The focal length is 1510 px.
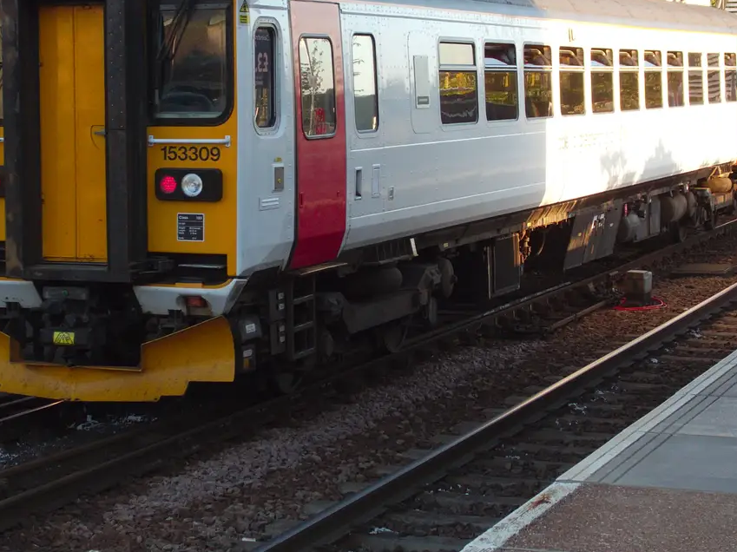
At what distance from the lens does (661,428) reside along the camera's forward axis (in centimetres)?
928

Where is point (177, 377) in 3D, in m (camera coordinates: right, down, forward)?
(-1.23, 0.66, 9.66)

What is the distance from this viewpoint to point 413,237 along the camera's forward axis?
11903 millimetres

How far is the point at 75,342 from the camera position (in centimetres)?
951

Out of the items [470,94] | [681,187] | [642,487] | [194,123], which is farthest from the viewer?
[681,187]

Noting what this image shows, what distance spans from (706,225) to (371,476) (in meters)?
13.9

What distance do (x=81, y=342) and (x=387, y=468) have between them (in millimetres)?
2087

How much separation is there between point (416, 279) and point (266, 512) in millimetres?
4167

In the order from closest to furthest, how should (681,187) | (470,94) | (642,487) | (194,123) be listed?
(642,487) → (194,123) → (470,94) → (681,187)

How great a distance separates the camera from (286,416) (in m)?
10.6

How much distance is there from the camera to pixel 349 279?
11.6 m

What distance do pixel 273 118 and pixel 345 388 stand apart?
271 cm

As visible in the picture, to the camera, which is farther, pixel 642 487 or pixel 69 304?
pixel 69 304

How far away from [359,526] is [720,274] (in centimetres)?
1113

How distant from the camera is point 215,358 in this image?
9589 mm

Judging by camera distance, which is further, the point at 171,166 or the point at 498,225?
the point at 498,225

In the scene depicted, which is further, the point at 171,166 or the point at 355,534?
the point at 171,166

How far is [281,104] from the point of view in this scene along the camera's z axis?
966 centimetres

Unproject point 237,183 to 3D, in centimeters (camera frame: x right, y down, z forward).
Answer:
(-81, -57, 926)

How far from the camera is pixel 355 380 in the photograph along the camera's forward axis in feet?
38.5

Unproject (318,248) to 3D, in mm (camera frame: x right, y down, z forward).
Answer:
(-344, -187, 10299)

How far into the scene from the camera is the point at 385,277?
38.3 ft

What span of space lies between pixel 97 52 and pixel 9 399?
9.57 feet
